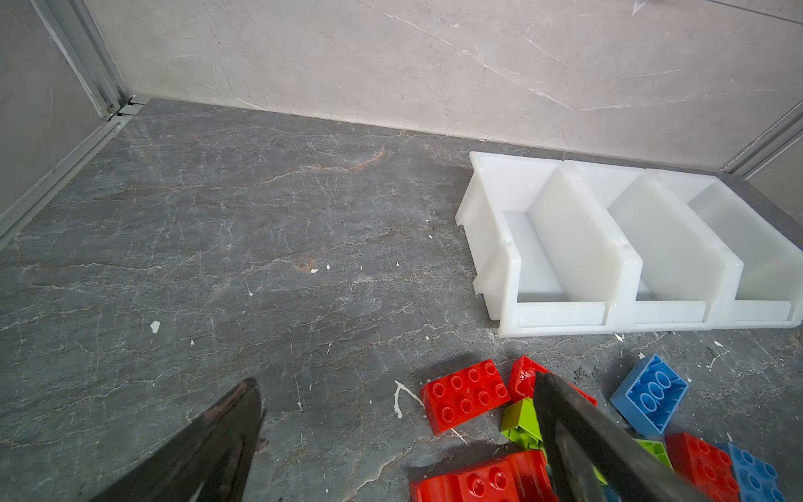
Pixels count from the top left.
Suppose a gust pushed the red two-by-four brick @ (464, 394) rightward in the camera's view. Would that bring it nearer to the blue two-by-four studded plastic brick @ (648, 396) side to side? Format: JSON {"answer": "yes"}
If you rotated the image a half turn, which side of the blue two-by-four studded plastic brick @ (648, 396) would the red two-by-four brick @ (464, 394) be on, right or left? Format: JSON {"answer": "right"}
